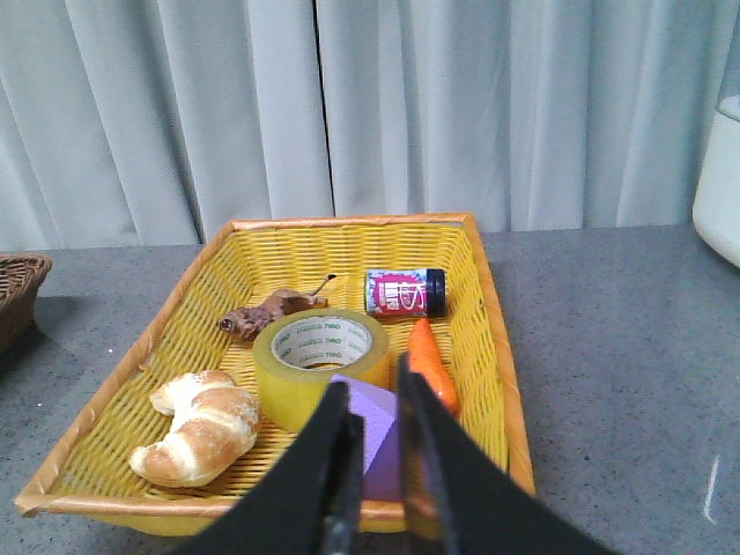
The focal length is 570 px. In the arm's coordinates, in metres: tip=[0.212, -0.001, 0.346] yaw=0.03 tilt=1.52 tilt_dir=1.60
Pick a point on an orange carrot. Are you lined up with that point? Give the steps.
Orange carrot: at (424, 359)
Going straight down, the gripper lands: below the picture
Gap right in the picture: about 0.025 m
Gap up in the picture: about 0.295 m
Picture right, in the arm's axes = (cos(yaw), sin(yaw)) = (cos(0.03), sin(0.03)) = (1.000, 0.030)
Picture up, in the arm's axes = (-sin(yaw), cos(yaw)) = (-0.030, 1.000)
Move = gap right * picture right + gap up * picture up = 0.025 * (1.000, 0.030) + 0.295 * (-0.030, 1.000) = (0.016, 0.296) m
Goal = tip + move = (0.212, -0.001) + (0.016, 0.296) = (0.228, 0.295) m
Distance to move = sqrt(0.016^2 + 0.296^2) = 0.296 m
Lined up (within 0.02 m)? 0.296 >= 0.02, so no
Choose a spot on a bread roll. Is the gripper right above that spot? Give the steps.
Bread roll: at (214, 428)
Going straight down, the gripper lands: below the picture
Gap right in the picture: about -0.124 m
Gap up in the picture: about 0.216 m
Picture right, in the arm's axes = (cos(yaw), sin(yaw)) = (cos(0.03), sin(0.03)) = (1.000, 0.030)
Picture up, in the arm's axes = (-sin(yaw), cos(yaw)) = (-0.030, 1.000)
Move = gap right * picture right + gap up * picture up = -0.124 * (1.000, 0.030) + 0.216 * (-0.030, 1.000) = (-0.130, 0.212) m
Goal = tip + move = (0.212, -0.001) + (-0.130, 0.212) = (0.082, 0.211) m
Distance to move = sqrt((-0.130)^2 + 0.212^2) = 0.249 m
Lined up (within 0.02 m)? 0.249 >= 0.02, so no
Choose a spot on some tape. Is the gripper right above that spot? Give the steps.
Tape: at (317, 343)
Going straight down, the gripper lands: below the picture
Gap right in the picture: about -0.067 m
Gap up in the picture: about 0.343 m
Picture right, in the arm's axes = (cos(yaw), sin(yaw)) = (cos(0.03), sin(0.03)) = (1.000, 0.030)
Picture up, in the arm's axes = (-sin(yaw), cos(yaw)) = (-0.030, 1.000)
Move = gap right * picture right + gap up * picture up = -0.067 * (1.000, 0.030) + 0.343 * (-0.030, 1.000) = (-0.077, 0.341) m
Goal = tip + move = (0.212, -0.001) + (-0.077, 0.341) = (0.135, 0.340) m
Distance to move = sqrt((-0.077)^2 + 0.341^2) = 0.350 m
Lined up (within 0.02 m)? 0.350 >= 0.02, so no
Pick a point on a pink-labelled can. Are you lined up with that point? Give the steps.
Pink-labelled can: at (394, 291)
Going straight down, the gripper lands: below the picture
Gap right in the picture: about 0.006 m
Gap up in the picture: about 0.395 m
Picture right, in the arm's axes = (cos(yaw), sin(yaw)) = (cos(0.03), sin(0.03)) = (1.000, 0.030)
Picture up, in the arm's axes = (-sin(yaw), cos(yaw)) = (-0.030, 1.000)
Move = gap right * picture right + gap up * picture up = 0.006 * (1.000, 0.030) + 0.395 * (-0.030, 1.000) = (-0.006, 0.395) m
Goal = tip + move = (0.212, -0.001) + (-0.006, 0.395) = (0.206, 0.394) m
Distance to move = sqrt((-0.006)^2 + 0.395^2) = 0.395 m
Lined up (within 0.02 m)? 0.395 >= 0.02, so no
